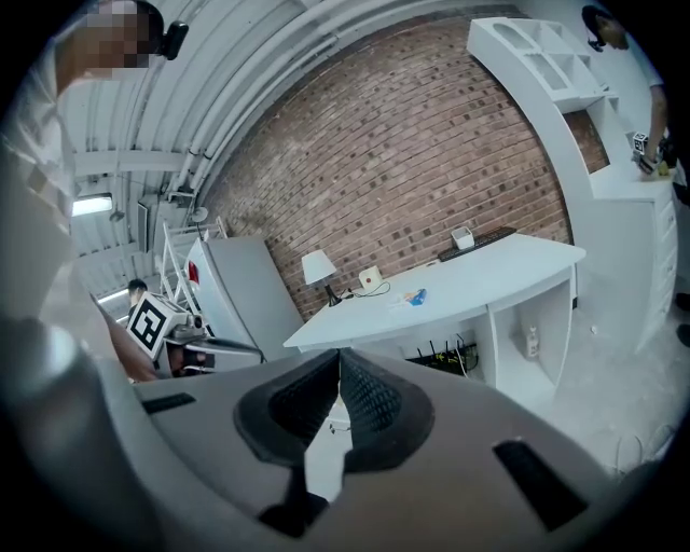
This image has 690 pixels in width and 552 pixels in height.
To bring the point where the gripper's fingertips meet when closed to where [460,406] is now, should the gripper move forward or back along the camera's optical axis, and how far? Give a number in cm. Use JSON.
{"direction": "back", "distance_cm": 6.4}

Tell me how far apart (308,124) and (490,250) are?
1.41m

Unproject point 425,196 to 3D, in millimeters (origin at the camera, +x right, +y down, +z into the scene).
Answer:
(470, -438, 850)

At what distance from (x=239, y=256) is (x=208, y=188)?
57.49 inches

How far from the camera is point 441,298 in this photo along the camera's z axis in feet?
1.57

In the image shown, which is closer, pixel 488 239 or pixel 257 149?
pixel 488 239

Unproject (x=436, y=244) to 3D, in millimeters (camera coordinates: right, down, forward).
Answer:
(548, -165, 899)

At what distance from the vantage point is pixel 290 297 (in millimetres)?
1366

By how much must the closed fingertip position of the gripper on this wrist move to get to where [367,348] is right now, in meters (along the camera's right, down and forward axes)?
(0.111, 0.303, 0.604)

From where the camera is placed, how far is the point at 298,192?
1149 mm

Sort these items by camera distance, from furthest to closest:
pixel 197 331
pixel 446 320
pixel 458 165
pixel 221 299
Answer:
pixel 221 299, pixel 458 165, pixel 446 320, pixel 197 331

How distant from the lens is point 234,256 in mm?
1038

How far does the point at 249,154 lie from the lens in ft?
4.02

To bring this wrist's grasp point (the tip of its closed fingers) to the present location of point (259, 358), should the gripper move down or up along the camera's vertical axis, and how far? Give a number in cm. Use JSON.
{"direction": "down", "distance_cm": 7.0}

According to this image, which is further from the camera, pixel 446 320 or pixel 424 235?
pixel 424 235

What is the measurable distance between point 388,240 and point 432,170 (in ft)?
1.64

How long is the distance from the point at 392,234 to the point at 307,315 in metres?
1.01

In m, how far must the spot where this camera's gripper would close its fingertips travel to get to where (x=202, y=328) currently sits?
0.24

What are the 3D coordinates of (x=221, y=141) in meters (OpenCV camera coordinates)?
(-1.149, -1.215, 1.061)

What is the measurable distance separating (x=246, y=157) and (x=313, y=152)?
0.80 m

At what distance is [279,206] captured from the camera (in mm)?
1244

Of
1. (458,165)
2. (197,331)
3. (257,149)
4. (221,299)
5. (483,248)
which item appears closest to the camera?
(197,331)

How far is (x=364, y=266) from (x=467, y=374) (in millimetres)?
989

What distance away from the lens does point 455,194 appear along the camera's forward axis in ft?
2.56

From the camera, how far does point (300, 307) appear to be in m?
1.45

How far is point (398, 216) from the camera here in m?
0.94

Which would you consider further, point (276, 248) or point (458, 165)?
point (276, 248)
